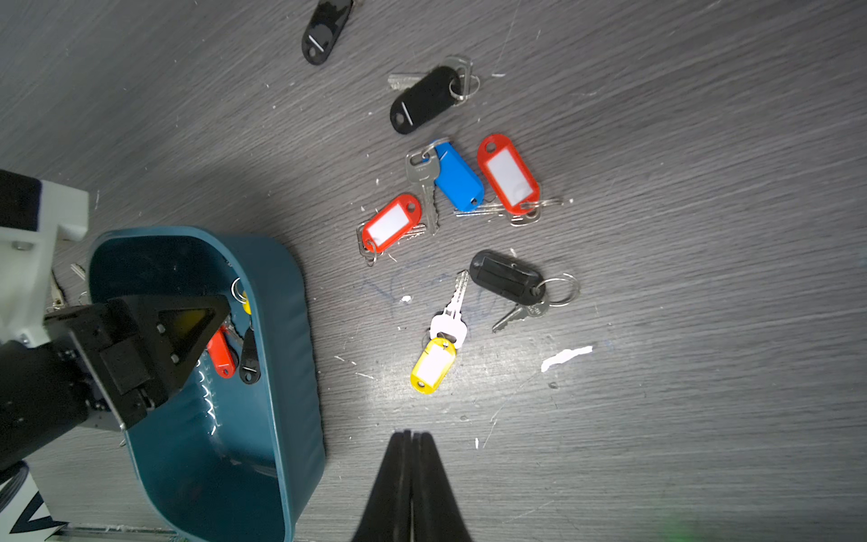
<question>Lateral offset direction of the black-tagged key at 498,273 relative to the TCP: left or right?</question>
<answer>Right</answer>
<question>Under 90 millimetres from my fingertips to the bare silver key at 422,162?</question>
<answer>No</answer>
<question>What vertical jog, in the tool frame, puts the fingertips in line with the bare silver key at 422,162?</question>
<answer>59 millimetres up</answer>
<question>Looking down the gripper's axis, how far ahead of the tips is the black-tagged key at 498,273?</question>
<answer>Around 114 millimetres</answer>
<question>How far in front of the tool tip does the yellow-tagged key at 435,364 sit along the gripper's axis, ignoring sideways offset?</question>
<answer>Around 110 millimetres</answer>
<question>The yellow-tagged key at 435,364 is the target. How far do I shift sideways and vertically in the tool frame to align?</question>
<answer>9 millimetres to the right and 69 millimetres down</answer>
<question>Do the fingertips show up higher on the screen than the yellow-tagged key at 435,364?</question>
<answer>No</answer>
